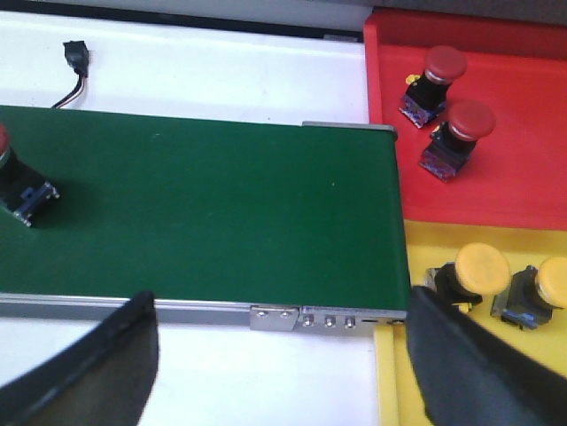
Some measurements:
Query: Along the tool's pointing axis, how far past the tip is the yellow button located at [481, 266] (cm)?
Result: 16.8 cm
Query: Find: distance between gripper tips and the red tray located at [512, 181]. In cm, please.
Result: 37.6 cm
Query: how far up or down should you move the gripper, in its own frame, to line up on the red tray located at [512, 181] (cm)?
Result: down 5.7 cm
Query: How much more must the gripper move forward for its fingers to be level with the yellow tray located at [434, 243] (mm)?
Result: 248 mm
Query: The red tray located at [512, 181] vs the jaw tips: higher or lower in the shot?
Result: higher
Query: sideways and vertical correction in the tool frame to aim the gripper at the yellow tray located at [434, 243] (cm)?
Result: right 12.9 cm, down 9.6 cm
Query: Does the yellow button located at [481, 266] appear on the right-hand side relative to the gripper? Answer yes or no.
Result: yes
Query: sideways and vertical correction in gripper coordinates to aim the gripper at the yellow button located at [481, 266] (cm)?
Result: right 13.3 cm, down 7.5 cm
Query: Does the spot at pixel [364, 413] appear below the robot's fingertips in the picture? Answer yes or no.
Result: yes
